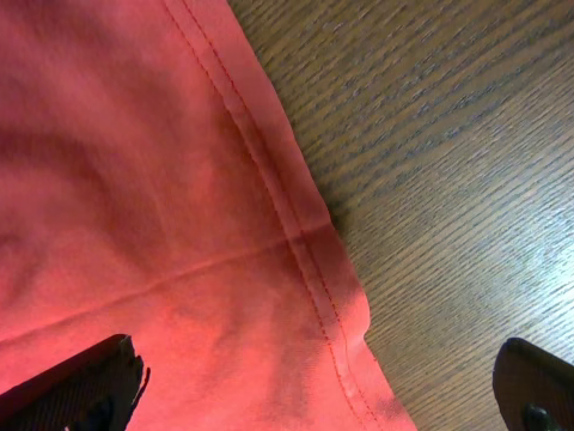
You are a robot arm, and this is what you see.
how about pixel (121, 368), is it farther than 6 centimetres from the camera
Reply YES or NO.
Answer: YES.
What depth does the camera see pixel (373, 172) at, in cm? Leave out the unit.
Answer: 13.9
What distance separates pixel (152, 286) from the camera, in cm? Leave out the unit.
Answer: 15.8
